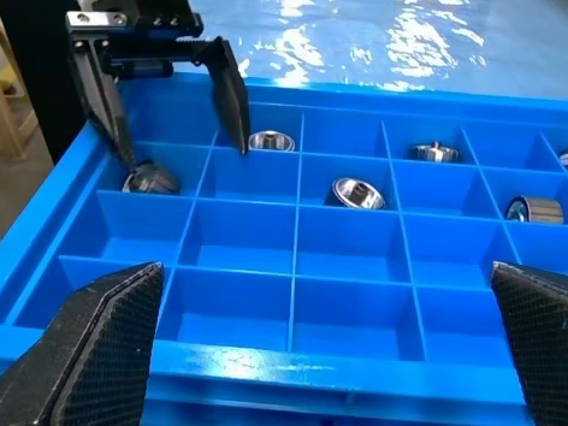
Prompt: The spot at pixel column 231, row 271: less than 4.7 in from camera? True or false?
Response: false

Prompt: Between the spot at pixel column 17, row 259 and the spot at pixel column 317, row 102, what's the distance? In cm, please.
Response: 20.6 cm

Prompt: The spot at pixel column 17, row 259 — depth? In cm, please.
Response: 18.9 cm.

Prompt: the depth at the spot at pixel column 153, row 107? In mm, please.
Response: 318 mm or so.

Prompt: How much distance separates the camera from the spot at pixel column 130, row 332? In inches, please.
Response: I'd say 3.2 in.

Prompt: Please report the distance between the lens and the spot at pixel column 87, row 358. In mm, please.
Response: That's 64 mm.

